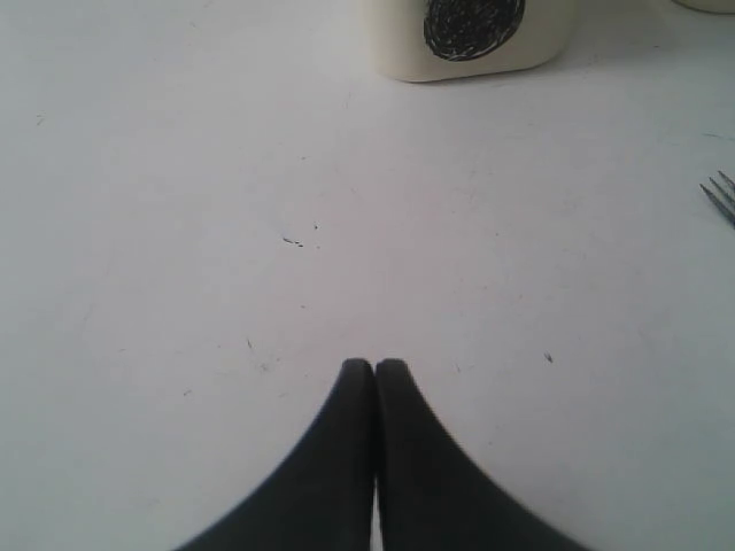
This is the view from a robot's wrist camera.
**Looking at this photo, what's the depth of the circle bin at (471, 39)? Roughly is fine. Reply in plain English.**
Approximately 13in.

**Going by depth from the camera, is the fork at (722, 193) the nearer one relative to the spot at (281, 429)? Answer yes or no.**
No

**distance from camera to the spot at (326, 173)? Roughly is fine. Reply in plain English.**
It's about 14in away.

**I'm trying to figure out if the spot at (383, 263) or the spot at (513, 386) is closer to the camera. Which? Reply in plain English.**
The spot at (513, 386).

